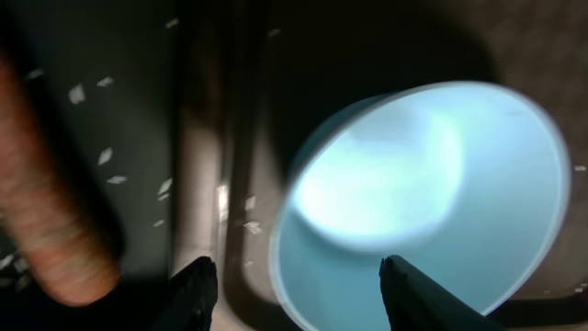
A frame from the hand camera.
Does pixel [100, 163] or pixel [538, 308] sit farther from the camera?
=> pixel [538, 308]
How far is pixel [470, 286] from me, looking through this camera?
=> 14.5cm
Verify: pixel [262, 129] has smaller depth from the camera than pixel [559, 128]. Yes or no?
=> yes
Depth estimate for pixel [50, 83], please.
=> 11.3cm
